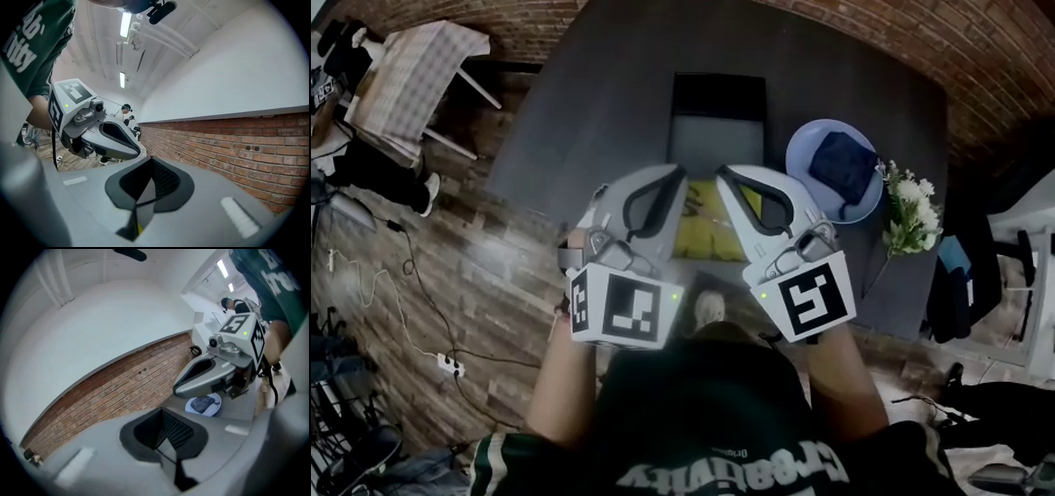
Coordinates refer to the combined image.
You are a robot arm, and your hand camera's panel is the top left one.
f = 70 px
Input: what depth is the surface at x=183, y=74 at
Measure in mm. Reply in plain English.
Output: The surface at x=183, y=74 lies at roughly 1273 mm from the camera.
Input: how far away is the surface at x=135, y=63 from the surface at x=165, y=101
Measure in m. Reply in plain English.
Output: The segment joining the surface at x=165, y=101 and the surface at x=135, y=63 has a length of 1.614 m.
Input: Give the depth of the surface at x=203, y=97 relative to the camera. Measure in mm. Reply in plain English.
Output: Seen from the camera, the surface at x=203, y=97 lies at a depth of 701 mm.
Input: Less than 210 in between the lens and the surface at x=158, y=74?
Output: yes
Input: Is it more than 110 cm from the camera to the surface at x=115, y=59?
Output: yes
